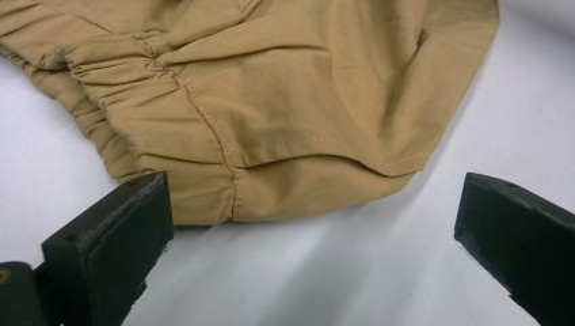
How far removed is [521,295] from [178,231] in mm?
115

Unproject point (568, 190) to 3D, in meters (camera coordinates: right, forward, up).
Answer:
(0.166, 0.172, -0.016)

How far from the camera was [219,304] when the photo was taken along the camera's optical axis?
0.11m

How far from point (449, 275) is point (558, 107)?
0.17 metres

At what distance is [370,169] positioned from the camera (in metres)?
0.13

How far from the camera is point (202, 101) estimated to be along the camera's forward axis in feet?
0.45

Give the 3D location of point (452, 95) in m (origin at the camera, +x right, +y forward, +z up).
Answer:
(0.091, 0.161, 0.037)

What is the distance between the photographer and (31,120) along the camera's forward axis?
13.9 centimetres

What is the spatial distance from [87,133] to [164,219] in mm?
85

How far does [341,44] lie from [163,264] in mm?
153

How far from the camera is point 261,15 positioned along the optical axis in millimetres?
180

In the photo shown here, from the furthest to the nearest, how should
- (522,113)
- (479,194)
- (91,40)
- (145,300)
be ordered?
(522,113) → (91,40) → (145,300) → (479,194)

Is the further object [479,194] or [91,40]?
[91,40]

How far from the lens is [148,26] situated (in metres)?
0.17

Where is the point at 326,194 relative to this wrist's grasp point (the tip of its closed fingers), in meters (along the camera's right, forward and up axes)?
(0.007, 0.013, -0.006)

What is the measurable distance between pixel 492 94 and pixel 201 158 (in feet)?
0.67

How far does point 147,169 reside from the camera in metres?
0.11

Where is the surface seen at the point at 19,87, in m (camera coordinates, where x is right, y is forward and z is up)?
(-0.135, 0.147, 0.038)

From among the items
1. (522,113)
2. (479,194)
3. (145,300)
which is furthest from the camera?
(522,113)

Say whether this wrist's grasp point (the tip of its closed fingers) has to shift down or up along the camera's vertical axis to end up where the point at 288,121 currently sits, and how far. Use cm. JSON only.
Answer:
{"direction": "up", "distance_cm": 2.6}

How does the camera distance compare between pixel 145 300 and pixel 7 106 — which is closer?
pixel 145 300

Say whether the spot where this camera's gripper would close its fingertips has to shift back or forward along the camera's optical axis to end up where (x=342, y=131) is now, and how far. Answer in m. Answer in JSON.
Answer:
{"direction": "forward", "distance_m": 0.022}

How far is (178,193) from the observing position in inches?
4.45

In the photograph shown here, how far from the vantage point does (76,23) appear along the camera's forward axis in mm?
154

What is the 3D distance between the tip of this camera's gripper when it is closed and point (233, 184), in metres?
0.03

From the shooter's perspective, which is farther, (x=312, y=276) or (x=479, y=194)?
(x=312, y=276)
